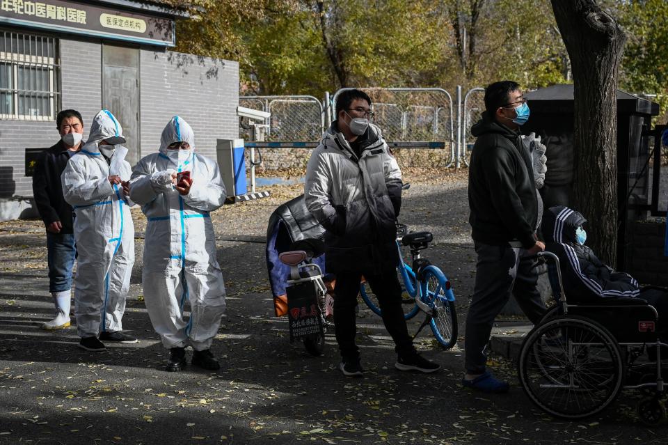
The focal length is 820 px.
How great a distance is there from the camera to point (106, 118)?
650 centimetres

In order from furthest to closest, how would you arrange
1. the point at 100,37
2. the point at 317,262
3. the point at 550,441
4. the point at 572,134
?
the point at 100,37 > the point at 572,134 > the point at 317,262 > the point at 550,441

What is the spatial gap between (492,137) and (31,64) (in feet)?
40.5

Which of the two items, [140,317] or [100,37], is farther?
[100,37]

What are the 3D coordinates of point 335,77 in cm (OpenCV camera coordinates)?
(7, -595, 3372)

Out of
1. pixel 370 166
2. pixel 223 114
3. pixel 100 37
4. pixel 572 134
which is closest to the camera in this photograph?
pixel 370 166

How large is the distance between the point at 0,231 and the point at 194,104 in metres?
6.49

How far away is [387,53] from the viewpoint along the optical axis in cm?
3378

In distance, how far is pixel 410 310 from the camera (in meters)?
7.09

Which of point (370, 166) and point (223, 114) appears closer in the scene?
point (370, 166)

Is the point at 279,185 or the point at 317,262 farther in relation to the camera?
the point at 279,185

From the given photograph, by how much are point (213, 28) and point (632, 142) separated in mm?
15953

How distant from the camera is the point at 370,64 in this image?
3209cm

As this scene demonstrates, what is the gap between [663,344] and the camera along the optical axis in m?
4.55

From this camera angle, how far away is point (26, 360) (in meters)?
6.09

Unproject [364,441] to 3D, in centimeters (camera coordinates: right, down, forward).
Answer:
(17, 117, 438)

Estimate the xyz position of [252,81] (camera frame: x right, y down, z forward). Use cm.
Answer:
(-402, -701, 4072)

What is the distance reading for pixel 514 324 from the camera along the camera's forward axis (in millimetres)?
6723

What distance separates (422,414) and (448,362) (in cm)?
118

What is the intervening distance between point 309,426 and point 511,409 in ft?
4.03

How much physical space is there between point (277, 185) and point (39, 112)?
5.89 metres

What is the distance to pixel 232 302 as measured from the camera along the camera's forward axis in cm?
809

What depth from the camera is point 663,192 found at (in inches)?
344
